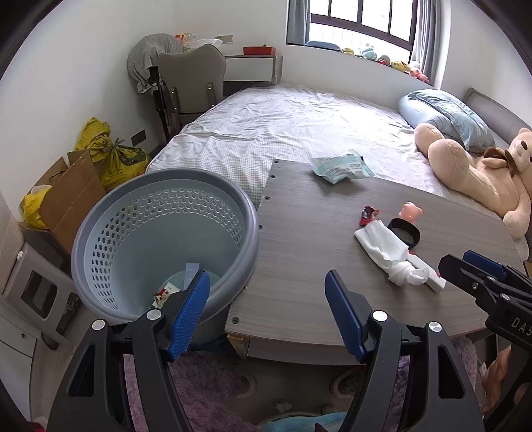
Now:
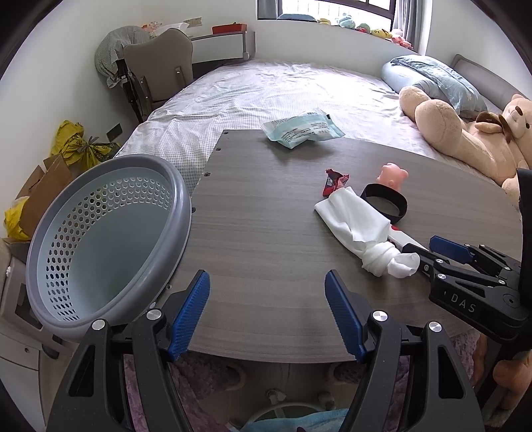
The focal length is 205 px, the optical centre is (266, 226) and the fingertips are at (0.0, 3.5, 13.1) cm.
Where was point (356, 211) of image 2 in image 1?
[385, 238]
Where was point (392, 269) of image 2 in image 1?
[410, 279]
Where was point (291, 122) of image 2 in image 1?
[334, 161]
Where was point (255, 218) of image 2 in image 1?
[310, 239]
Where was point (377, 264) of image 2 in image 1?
[399, 276]
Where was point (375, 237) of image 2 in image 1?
[398, 257]
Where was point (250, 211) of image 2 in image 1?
[305, 233]
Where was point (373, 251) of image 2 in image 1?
[397, 267]
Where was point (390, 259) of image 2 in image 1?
[408, 273]
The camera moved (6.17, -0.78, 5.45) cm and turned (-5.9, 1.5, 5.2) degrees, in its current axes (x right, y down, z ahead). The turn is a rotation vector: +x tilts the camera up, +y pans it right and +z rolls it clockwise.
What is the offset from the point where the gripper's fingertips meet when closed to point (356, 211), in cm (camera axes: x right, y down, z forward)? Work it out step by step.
In image 1: (385, 238)
Lens distortion: too large to triangulate
Depth ~ 18.2 cm
Right of the camera ~ 8.6 cm
Down from the camera ~ -1.5 cm
From the fingertips = (right, down, depth) - fingertips = (8.6, -1.5, 18.2) - (0.0, 3.5, 13.1) = (8.6, -5.0, 5.1) cm
Is that point where the fingertips would close? no
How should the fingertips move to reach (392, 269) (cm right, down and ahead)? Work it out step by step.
In image 1: (410, 279)
Lens distortion: too large to triangulate
Depth ~ 13.2 cm
Right of the camera ~ 9.5 cm
Down from the camera ~ 3.2 cm
From the fingertips = (right, down, depth) - fingertips = (9.5, 3.2, 13.2) - (0.0, 3.5, 13.1) = (9.5, -0.3, 0.1) cm
Is that point where the fingertips would close? no
